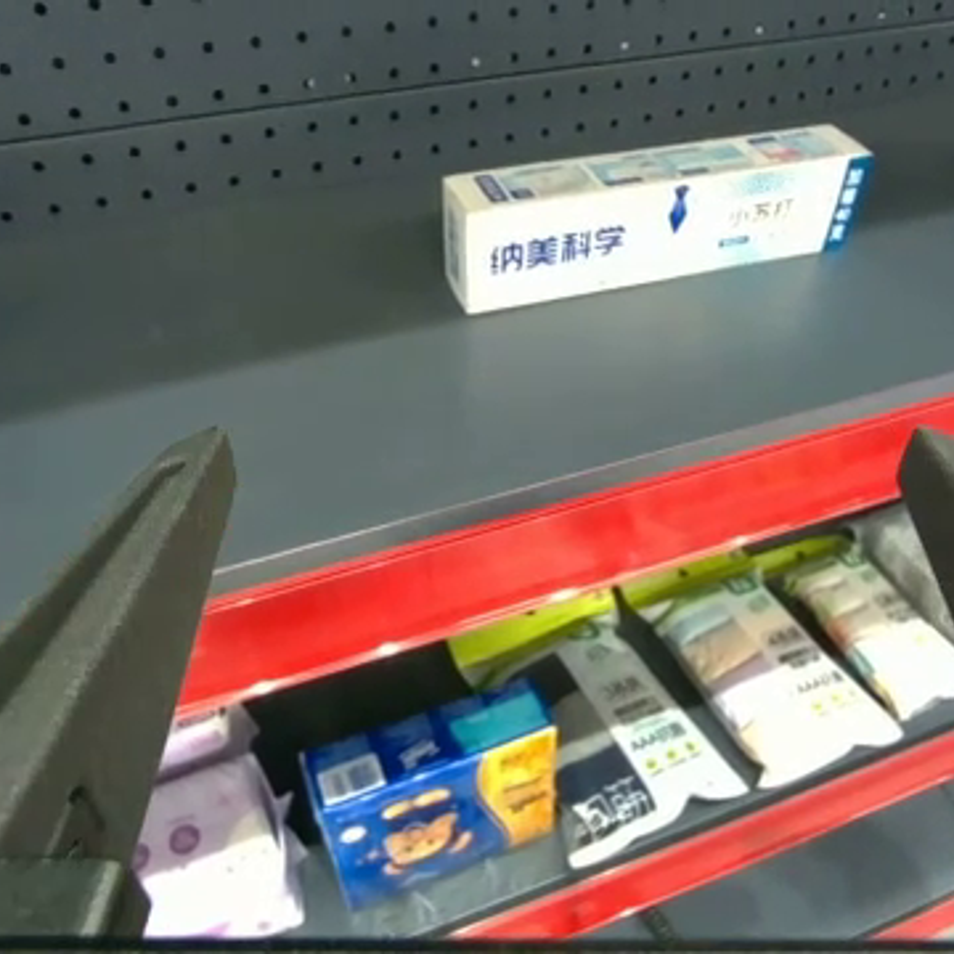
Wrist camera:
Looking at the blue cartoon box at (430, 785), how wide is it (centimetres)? Approximately 15.8 cm
